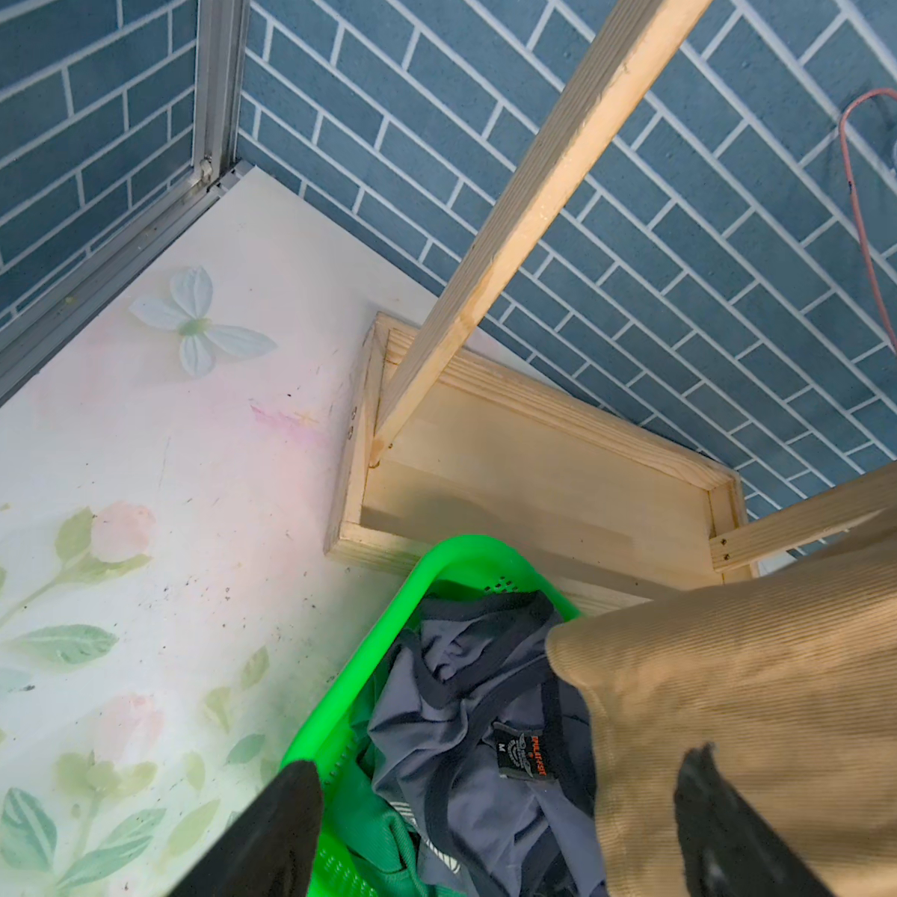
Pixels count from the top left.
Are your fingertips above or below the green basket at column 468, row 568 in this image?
below
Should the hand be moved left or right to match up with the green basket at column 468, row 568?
left
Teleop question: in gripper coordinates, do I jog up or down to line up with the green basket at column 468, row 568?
down
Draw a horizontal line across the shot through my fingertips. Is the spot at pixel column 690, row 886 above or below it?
below
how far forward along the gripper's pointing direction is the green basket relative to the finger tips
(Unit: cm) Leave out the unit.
28.5
